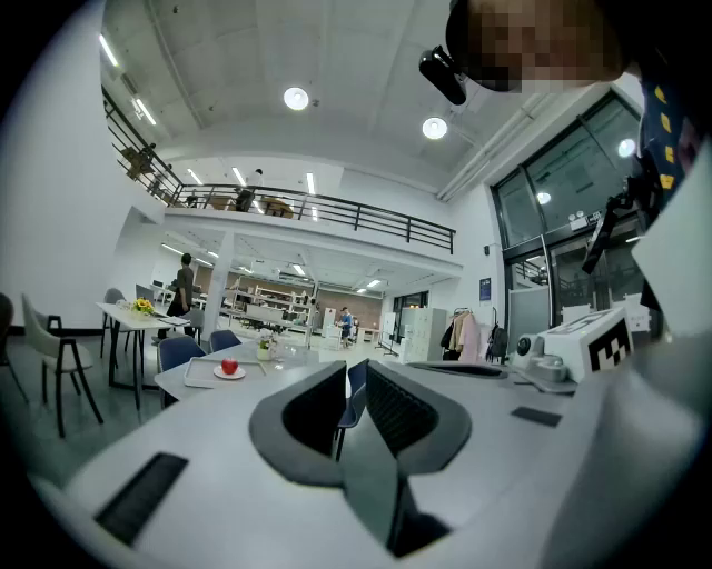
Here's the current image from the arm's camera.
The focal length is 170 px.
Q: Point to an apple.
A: (x=229, y=367)
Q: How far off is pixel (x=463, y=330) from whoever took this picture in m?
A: about 2.65 metres
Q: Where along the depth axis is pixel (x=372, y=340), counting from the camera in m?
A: about 6.67 metres
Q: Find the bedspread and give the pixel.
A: I can't tell, because I don't see any bedspread.
